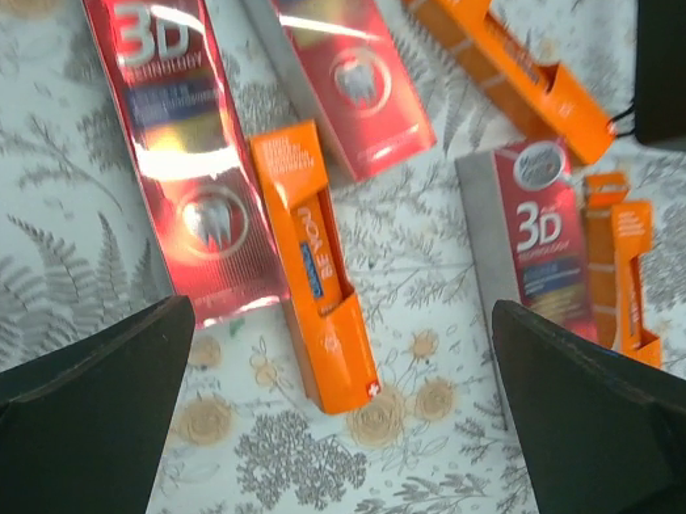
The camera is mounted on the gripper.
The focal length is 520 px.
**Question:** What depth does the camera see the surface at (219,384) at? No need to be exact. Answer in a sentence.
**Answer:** It's about 0.30 meters away.

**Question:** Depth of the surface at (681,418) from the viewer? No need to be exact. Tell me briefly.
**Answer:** 0.07 meters from the camera.

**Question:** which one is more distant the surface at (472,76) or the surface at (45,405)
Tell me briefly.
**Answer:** Farther: the surface at (472,76)

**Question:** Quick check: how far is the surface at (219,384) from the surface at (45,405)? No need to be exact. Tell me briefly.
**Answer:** About 0.23 meters apart.

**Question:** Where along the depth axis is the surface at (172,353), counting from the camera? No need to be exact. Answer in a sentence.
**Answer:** It's about 0.14 meters away.

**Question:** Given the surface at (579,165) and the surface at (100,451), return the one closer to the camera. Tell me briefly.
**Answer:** The surface at (100,451), I think.

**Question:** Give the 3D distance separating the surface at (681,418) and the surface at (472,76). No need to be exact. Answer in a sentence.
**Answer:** That's roughly 0.30 meters.

